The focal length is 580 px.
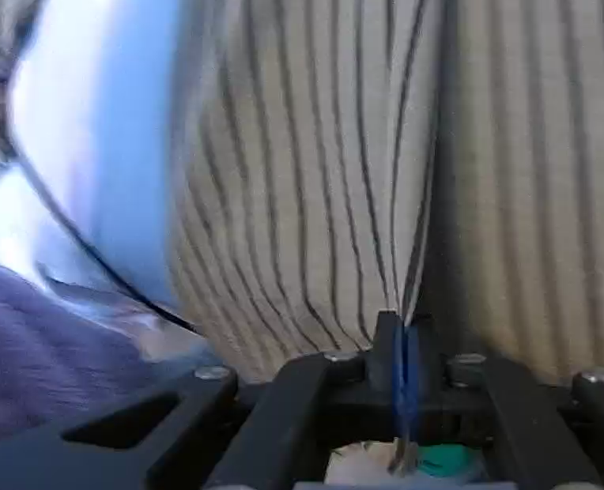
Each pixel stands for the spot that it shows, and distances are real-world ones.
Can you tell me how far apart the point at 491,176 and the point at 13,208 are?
1.253 ft

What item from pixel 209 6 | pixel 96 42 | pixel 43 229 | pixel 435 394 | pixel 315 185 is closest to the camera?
pixel 435 394

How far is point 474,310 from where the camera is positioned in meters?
0.13

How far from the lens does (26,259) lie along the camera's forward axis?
0.41 metres

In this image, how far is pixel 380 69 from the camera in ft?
0.45

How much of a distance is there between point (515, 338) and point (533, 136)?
0.150ft

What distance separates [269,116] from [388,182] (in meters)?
0.05

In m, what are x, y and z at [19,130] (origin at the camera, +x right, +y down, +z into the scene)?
(-0.202, -0.074, 0.381)

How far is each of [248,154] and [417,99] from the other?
6.3 cm

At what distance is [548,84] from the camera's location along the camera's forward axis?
118 mm

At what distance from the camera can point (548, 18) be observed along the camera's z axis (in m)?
0.12

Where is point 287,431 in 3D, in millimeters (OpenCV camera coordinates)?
(-2, 23, 72)

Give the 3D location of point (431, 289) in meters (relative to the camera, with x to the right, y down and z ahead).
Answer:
(0.029, 0.010, 0.134)

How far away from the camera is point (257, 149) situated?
0.572ft

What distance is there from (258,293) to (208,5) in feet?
0.33

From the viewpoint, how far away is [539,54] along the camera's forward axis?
4.68 inches

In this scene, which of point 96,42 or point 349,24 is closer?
point 349,24

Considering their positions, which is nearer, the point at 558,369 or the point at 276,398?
the point at 276,398

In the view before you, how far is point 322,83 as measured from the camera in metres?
0.15

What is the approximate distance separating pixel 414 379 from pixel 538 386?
0.02m

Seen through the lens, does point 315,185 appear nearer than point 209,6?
Yes

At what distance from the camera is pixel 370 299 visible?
5.66 inches

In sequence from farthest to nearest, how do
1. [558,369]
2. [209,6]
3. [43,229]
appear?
[43,229] > [209,6] > [558,369]
